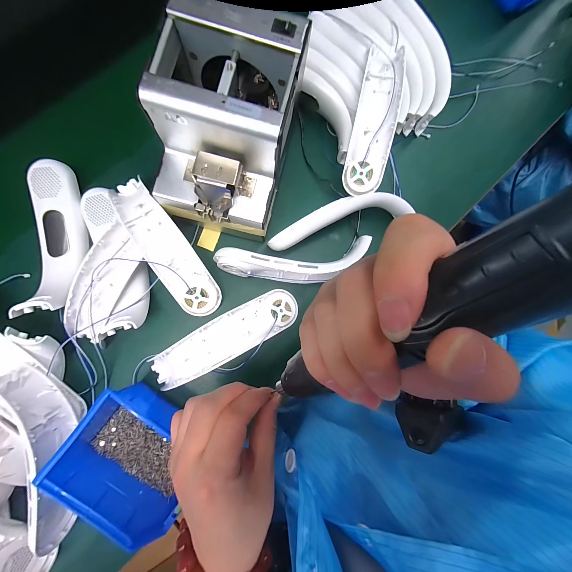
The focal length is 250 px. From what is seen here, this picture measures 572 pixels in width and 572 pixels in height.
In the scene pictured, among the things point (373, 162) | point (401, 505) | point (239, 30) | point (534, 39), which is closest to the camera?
point (401, 505)

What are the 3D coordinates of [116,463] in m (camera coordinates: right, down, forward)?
(-0.202, 0.211, 0.298)

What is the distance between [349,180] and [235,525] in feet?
1.183

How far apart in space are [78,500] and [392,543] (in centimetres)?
28.9

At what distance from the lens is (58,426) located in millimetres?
282

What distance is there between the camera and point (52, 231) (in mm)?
310

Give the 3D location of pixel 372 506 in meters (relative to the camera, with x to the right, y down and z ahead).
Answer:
(0.068, 0.175, 0.198)

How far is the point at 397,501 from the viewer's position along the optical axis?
18.8 cm

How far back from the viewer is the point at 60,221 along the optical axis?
31.2cm

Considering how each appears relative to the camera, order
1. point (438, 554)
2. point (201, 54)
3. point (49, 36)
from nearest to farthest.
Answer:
1. point (438, 554)
2. point (201, 54)
3. point (49, 36)

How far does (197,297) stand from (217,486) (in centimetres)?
19.9

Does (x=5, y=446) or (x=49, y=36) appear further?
(x=49, y=36)

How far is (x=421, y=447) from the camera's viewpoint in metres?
0.183

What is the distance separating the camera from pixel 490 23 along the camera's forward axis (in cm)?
45.8

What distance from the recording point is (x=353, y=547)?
7.43 inches

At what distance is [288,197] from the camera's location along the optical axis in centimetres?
39.3

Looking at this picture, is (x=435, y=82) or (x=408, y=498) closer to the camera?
(x=408, y=498)

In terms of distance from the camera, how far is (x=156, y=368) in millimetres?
309

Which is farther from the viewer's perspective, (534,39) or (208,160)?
(534,39)

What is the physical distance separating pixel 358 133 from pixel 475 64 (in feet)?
1.059

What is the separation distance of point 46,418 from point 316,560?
298 millimetres

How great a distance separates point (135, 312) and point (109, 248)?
0.090m

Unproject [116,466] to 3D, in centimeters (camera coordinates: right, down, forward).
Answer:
(-20.0, 21.3, 29.5)
